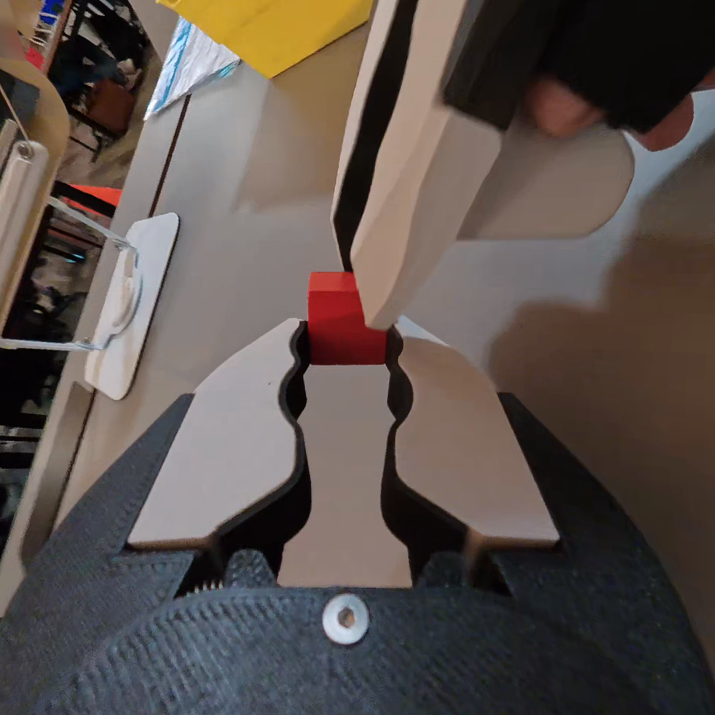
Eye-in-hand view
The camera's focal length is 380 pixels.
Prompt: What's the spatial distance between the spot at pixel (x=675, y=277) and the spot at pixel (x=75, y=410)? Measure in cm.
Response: 63.9 cm

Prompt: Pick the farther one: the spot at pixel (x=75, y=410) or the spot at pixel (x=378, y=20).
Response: the spot at pixel (x=75, y=410)

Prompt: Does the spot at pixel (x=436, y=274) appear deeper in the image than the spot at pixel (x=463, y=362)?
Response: yep

